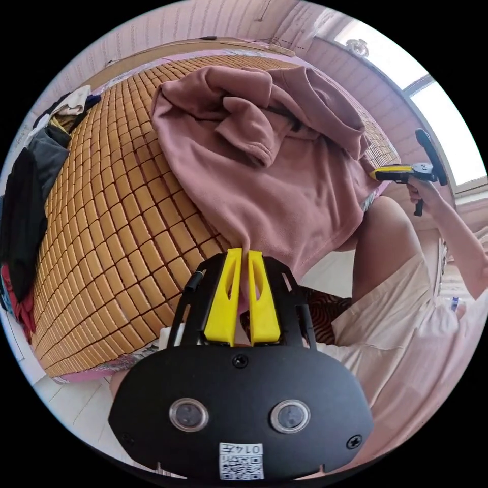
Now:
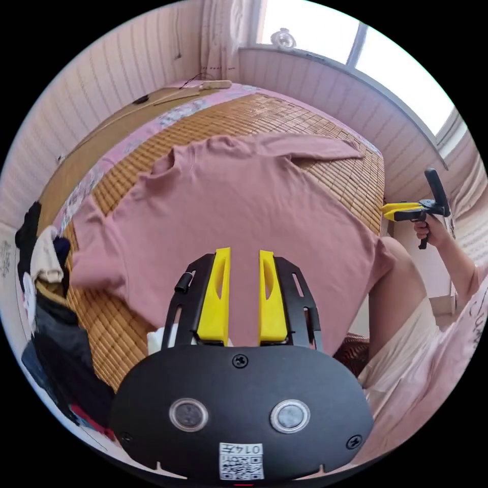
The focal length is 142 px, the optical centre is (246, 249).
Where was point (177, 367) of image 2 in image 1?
on the gripper
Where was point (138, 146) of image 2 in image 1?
[197, 57]
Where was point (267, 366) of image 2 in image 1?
on the gripper
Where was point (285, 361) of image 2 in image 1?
on the gripper
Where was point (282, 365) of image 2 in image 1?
on the gripper
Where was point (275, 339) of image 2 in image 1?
on the gripper
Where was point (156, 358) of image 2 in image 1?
on the gripper
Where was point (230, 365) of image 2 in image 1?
on the gripper
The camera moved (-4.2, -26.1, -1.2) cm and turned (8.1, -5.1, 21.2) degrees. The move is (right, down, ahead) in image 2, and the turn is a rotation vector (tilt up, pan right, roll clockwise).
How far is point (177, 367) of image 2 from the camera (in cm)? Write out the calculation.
In image 1: it moves with the camera, so can't triangulate
Depth ≈ 4.0 cm
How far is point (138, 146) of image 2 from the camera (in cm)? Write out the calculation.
In image 1: (197, 57)
Lens distortion: too large to triangulate
Depth ≈ 36.4 cm
